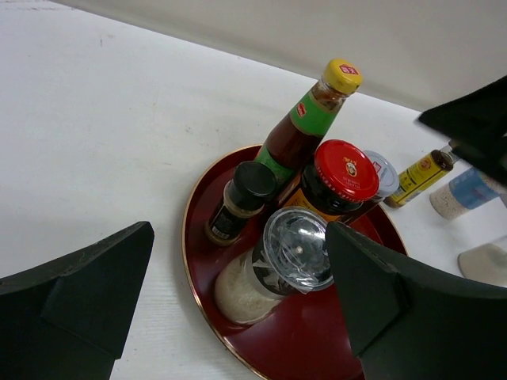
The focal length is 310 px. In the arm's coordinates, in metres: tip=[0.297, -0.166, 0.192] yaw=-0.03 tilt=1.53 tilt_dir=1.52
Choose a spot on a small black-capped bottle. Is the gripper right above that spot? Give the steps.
Small black-capped bottle: pixel (238, 202)
Going straight down, the gripper lands at: (166, 321)
Offset right in the image ≈ 0.034 m
Offset up in the image ≈ 0.083 m
Image right, in the arm's axes = (cos(yaw), sin(yaw)) = (cos(-0.03), sin(-0.03)) = (1.000, -0.030)
Image up, in the arm's axes = (-sin(yaw), cos(yaw)) = (0.030, 1.000)
Move = offset right × image right + offset up × image up = 0.034 × (1.000, -0.030) + 0.083 × (0.030, 1.000) = (0.036, 0.082) m
Target = tip + move = (0.297, -0.166) + (0.036, 0.082) = (0.333, -0.084) m
Length of the move = √(0.036² + 0.082²) = 0.090 m
Lined up (within 0.02 m)? 0.090 ≥ 0.02, so no
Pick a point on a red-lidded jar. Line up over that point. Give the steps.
Red-lidded jar: pixel (338, 176)
Going straight down, the gripper lands at: (166, 321)
Offset right in the image ≈ 0.106 m
Offset up in the image ≈ 0.096 m
Image right, in the arm's axes = (cos(yaw), sin(yaw)) = (cos(-0.03), sin(-0.03)) = (1.000, -0.030)
Image up, in the arm's axes = (-sin(yaw), cos(yaw)) = (0.030, 1.000)
Move = offset right × image right + offset up × image up = 0.106 × (1.000, -0.030) + 0.096 × (0.030, 1.000) = (0.109, 0.093) m
Target = tip + move = (0.297, -0.166) + (0.109, 0.093) = (0.406, -0.073) m
Length of the move = √(0.109² + 0.093²) = 0.143 m
Already lined up (within 0.02 m)? 0.143 ≥ 0.02, so no
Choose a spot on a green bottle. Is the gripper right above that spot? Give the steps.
Green bottle: pixel (299, 127)
Going straight down, the gripper lands at: (166, 321)
Offset right in the image ≈ 0.076 m
Offset up in the image ≈ 0.150 m
Image right, in the arm's axes = (cos(yaw), sin(yaw)) = (cos(-0.03), sin(-0.03)) = (1.000, -0.030)
Image up, in the arm's axes = (-sin(yaw), cos(yaw)) = (0.030, 1.000)
Move = offset right × image right + offset up × image up = 0.076 × (1.000, -0.030) + 0.150 × (0.030, 1.000) = (0.081, 0.148) m
Target = tip + move = (0.297, -0.166) + (0.081, 0.148) = (0.378, -0.018) m
Length of the move = √(0.081² + 0.148²) = 0.169 m
Lined up (within 0.02 m)? 0.169 ≥ 0.02, so no
